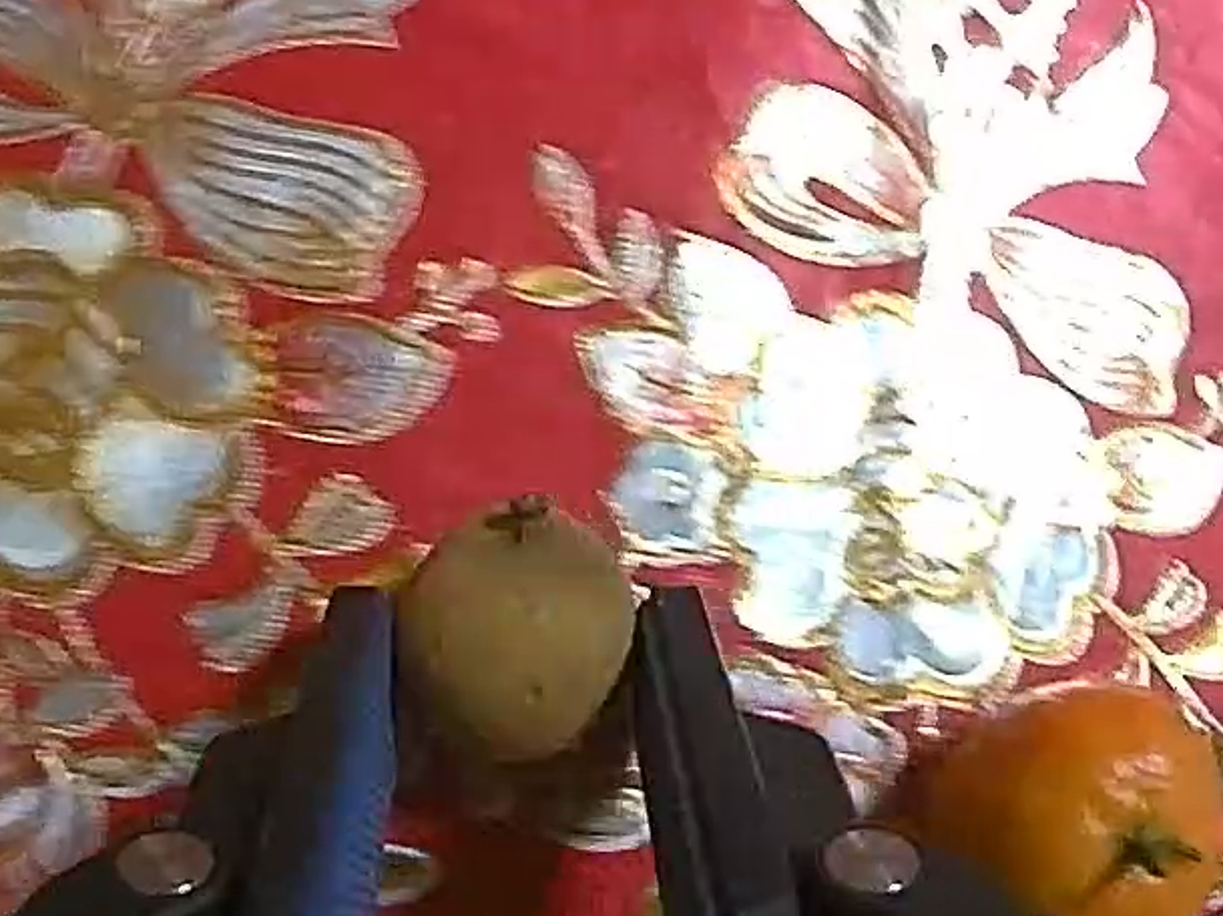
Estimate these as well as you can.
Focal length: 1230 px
[INFO] breadth of the tan fruit at (521,605): 2.1 cm
